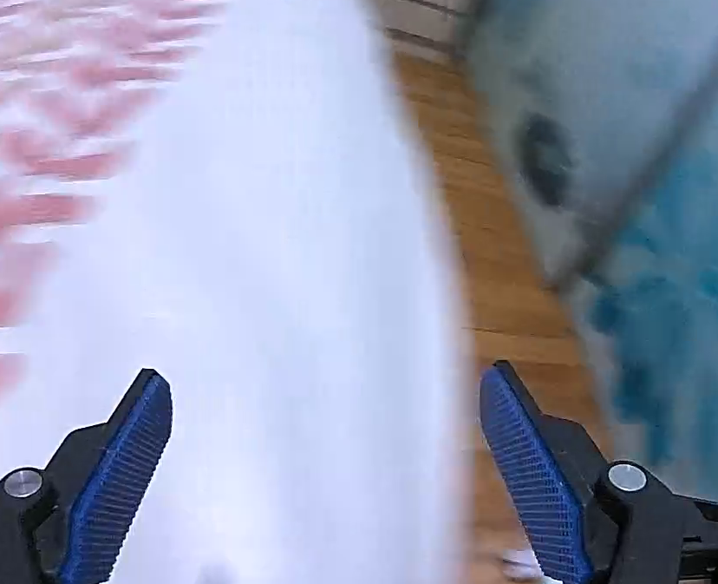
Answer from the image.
Q: Let me know the depth of the surface at (367, 75). Give it in inches. Format: JSON
A: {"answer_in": 22.4}
Q: Tell me the distance between the camera and the surface at (120, 323). Give it in inches. Format: JSON
A: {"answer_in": 10.0}
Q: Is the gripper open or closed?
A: The gripper is open, with its fingers wide apart.
Q: distance between the white bed cover seen at (184, 245) and the surface at (174, 184)? Give it in inches. Format: JSON
A: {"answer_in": 2.4}
Q: what depth is the white bed cover seen at (184, 245) at
Give it in inches. Format: JSON
A: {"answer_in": 12.0}
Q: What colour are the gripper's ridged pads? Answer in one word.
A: Blue
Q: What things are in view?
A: A white surface like a bed cover with a reddish pattern, a wooden floor, a pale item with teal patches, and two gripper fingers.
